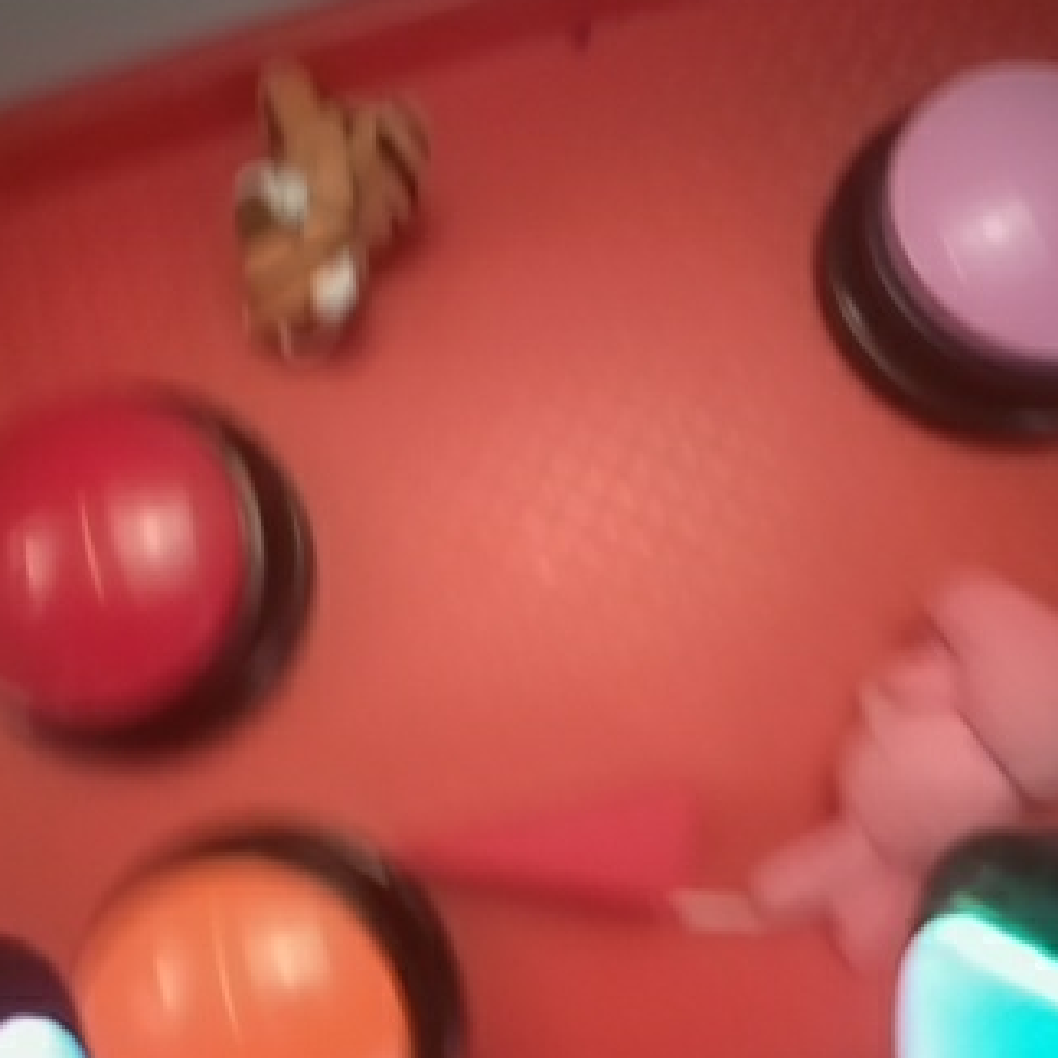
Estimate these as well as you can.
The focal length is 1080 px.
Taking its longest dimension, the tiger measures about 5.8cm.
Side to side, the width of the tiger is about 3.8cm.
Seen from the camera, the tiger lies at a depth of 23.5cm.
